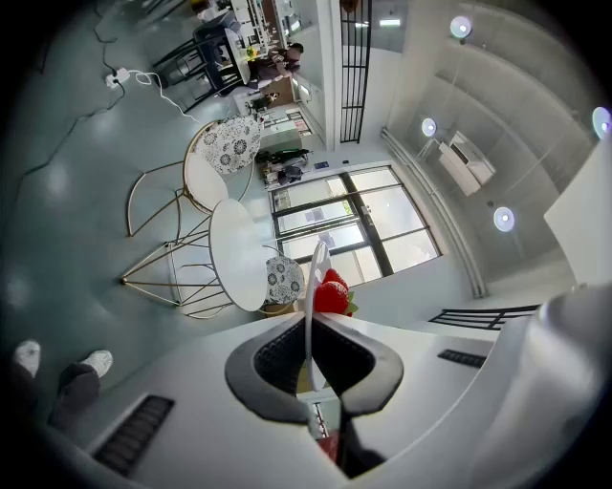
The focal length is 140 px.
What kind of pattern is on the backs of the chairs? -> The chair backs have a black and white pattern.
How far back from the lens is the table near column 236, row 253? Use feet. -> 1.7 ft
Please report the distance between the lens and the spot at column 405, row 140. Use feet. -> 12.2 ft
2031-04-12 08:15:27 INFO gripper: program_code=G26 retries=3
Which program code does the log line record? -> The log line records the program code G26.
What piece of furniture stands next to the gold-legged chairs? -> A round white table stands next to the chairs.
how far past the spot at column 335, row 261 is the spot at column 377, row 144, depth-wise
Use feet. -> 2.3 ft
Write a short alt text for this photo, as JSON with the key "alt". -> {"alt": "Fisheye view of a room with a gripper's black fingers in front, a round white table, patterned chairs and large windows"}
